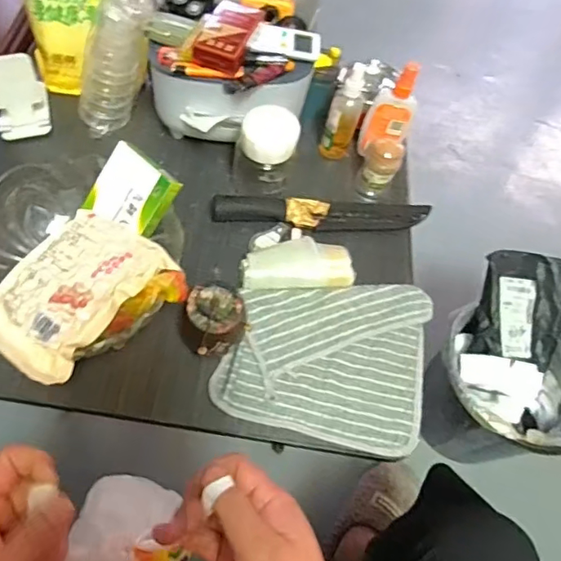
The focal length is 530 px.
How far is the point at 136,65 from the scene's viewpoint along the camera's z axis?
2.125ft

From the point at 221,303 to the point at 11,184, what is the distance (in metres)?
0.269

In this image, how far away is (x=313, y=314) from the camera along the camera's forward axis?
61.7 cm

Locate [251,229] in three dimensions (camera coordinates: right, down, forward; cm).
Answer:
(-3.7, -6.4, 66.0)

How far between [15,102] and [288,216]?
39.7 cm

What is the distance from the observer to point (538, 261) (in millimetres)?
926

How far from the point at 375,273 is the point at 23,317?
1.361ft

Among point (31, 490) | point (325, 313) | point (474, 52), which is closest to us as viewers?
point (31, 490)

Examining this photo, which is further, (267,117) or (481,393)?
(481,393)

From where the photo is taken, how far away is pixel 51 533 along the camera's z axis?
1.101ft

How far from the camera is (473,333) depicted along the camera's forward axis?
36.90 inches

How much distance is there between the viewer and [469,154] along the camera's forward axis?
4.550ft

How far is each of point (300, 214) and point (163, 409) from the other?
28.7cm

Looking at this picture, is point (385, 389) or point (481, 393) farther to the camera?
point (481, 393)

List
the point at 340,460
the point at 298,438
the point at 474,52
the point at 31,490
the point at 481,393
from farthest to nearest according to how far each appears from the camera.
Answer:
the point at 474,52, the point at 340,460, the point at 481,393, the point at 298,438, the point at 31,490

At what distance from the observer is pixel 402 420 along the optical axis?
1.873ft

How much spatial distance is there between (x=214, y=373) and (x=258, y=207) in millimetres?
212

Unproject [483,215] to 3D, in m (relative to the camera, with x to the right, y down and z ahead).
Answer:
(0.536, -0.177, 1.478)

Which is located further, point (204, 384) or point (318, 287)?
point (318, 287)

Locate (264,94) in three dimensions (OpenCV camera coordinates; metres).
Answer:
(-0.020, -0.223, 0.626)

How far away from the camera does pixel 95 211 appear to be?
544 millimetres

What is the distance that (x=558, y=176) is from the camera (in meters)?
1.431

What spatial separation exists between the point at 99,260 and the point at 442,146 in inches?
46.06
